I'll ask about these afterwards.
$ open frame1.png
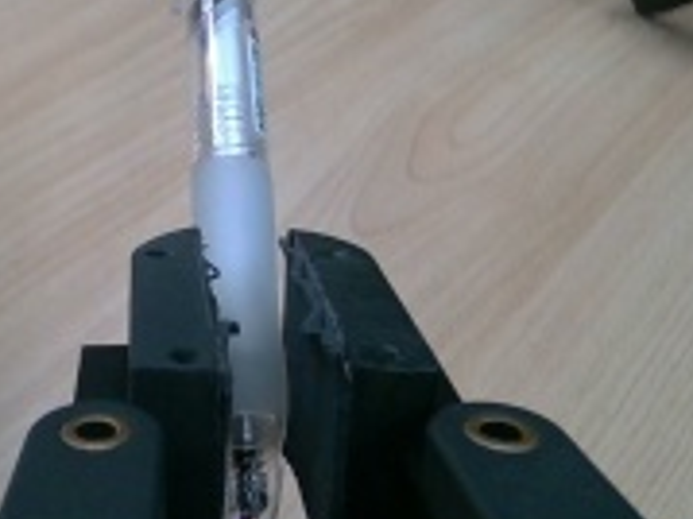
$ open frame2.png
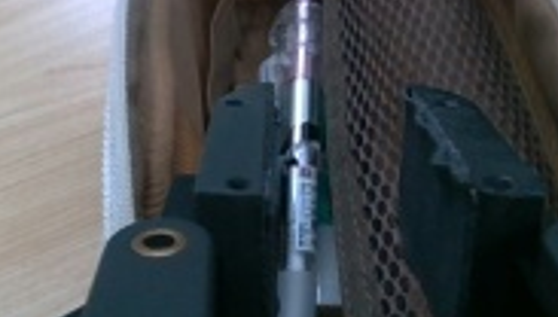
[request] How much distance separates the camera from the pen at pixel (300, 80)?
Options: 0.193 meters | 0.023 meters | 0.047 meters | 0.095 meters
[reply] 0.193 meters
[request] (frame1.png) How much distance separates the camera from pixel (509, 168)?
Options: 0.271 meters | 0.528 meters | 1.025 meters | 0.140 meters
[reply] 0.271 meters
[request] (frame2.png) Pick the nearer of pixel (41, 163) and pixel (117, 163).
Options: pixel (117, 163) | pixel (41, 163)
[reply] pixel (117, 163)
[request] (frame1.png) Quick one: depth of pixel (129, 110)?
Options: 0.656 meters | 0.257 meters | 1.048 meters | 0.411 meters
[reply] 0.257 meters
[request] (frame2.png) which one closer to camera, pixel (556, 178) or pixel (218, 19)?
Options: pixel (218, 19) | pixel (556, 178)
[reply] pixel (556, 178)
